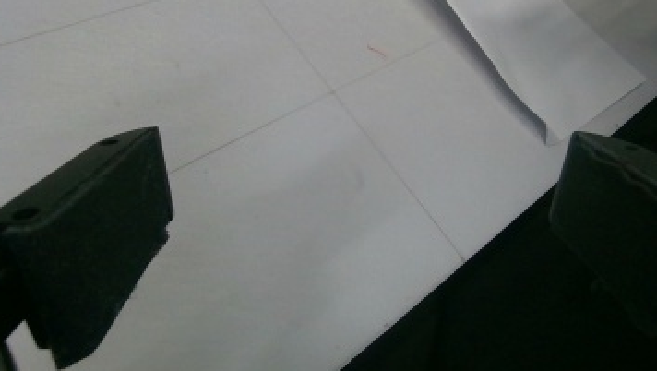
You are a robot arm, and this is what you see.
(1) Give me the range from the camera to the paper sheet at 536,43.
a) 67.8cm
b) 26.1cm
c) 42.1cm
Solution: b)
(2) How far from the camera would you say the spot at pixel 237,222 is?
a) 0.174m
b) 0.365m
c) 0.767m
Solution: a)
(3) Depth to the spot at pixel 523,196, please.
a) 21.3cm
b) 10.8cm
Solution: a)
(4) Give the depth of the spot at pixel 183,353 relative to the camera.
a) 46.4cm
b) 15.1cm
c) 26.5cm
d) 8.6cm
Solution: b)
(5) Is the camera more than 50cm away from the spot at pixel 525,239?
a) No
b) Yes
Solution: a)
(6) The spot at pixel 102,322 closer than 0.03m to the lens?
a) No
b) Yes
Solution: a)
